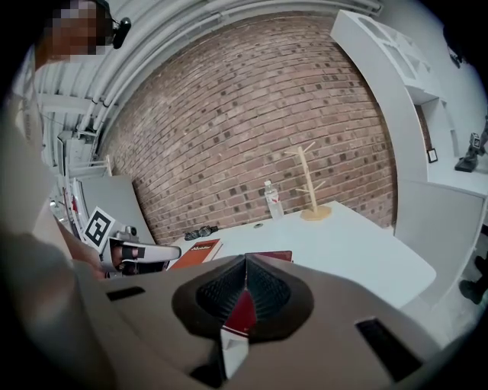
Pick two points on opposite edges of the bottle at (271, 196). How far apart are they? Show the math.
Actual size ≈ 21.3 cm
Endpoints: (267, 180), (278, 217)
Size in the image = √((278 − 267)² + (217 − 180)²) = 39 px
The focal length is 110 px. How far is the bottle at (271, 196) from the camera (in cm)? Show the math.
Depth = focal length × actual size / size in the image = 110 × 21.3 / 39 = 60.1 cm
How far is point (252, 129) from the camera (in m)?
0.62
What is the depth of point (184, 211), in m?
0.86
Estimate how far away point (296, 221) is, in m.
0.55
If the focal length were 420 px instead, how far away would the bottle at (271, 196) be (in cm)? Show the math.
Depth = focal length × actual size / size in the image = 420 × 21.3 / 39 = 229.4 cm
